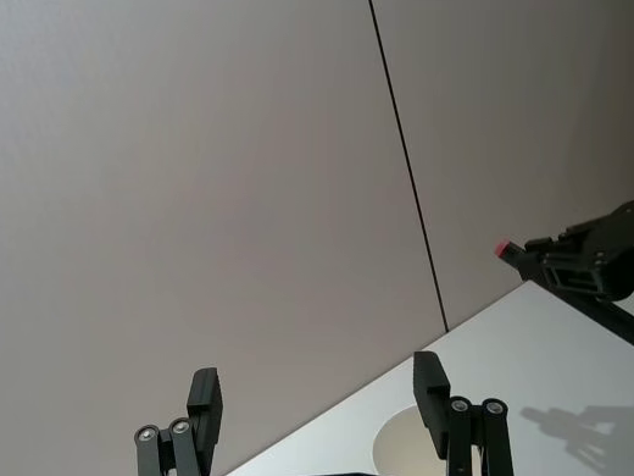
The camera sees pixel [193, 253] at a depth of 18.6 inches.
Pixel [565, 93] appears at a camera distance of 27.4 inches.
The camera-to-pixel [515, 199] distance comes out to 27.1 inches.
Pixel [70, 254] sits 16.4 inches from the camera.
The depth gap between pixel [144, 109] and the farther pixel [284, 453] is 4.4 inches.
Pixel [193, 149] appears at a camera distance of 17.8 inches.
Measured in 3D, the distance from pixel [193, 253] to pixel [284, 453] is 9.8 inches.
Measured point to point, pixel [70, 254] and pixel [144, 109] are 5.7 inches apart.
